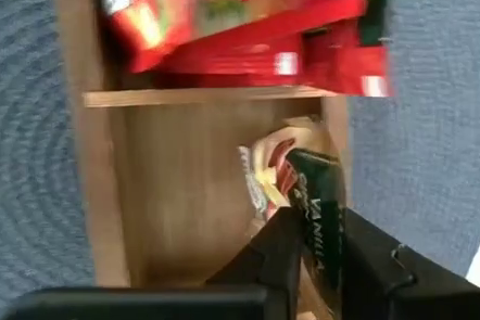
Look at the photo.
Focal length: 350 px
distance gripper fingertips→the beige-and-green sachet at (317, 242)? Use inches. Something like 1.2 inches.
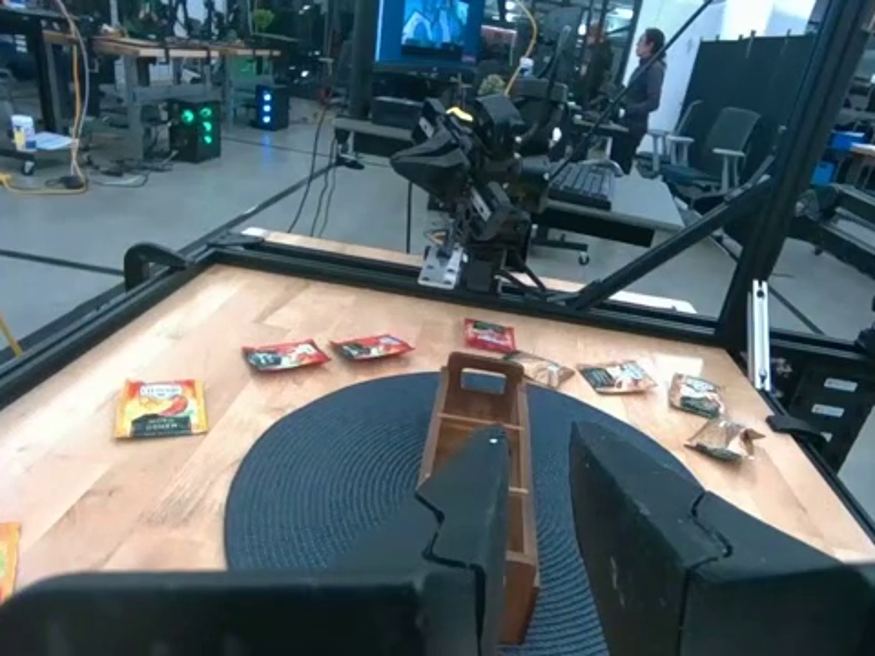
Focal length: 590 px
distance gripper fingertips→the tray at (482, 405)? Use inches. Something like 16.7 inches.
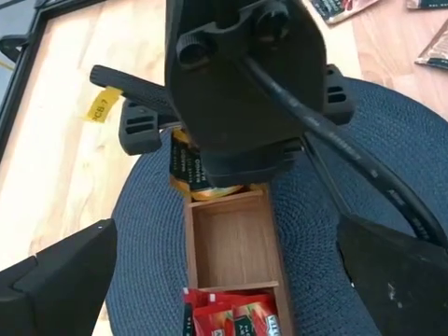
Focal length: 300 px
distance gripper fingertips→the wooden tray at (233, 245)? Use inches. Something like 7.7 inches.
